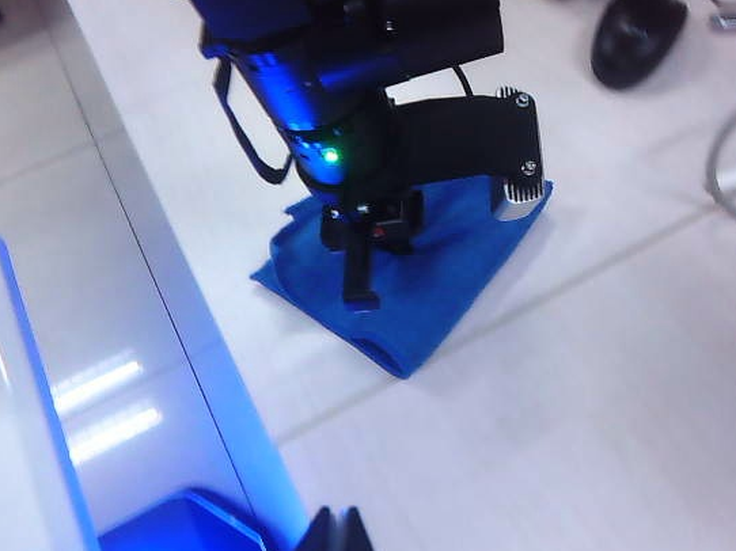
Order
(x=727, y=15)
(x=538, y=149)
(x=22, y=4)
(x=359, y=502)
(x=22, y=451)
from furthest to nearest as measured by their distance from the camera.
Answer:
(x=22, y=4) > (x=727, y=15) > (x=22, y=451) > (x=359, y=502) > (x=538, y=149)

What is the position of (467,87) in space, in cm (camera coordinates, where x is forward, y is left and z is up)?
(42.7, -6.9, 13.1)

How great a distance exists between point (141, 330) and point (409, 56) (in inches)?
43.14

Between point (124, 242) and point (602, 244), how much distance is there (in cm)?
112.1

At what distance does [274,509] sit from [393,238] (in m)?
0.848

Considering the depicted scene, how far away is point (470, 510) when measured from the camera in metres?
0.354

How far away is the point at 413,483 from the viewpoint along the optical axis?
0.363m

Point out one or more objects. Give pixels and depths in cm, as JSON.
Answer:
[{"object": "black mouse", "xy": [640, 33], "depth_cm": 46.2}, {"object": "rag", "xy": [428, 291], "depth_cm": 40.2}]

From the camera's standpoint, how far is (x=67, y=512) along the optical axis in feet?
1.241

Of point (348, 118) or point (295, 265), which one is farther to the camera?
point (295, 265)

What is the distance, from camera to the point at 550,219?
43.5cm

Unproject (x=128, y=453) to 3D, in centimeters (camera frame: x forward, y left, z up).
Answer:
(112.0, 42.4, -31.7)

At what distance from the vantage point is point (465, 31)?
24.1 centimetres

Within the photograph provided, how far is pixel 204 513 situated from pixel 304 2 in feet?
2.994

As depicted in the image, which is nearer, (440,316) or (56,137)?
(440,316)

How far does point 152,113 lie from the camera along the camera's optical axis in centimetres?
50.9

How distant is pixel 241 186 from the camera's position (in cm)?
46.9

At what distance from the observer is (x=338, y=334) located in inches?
15.84
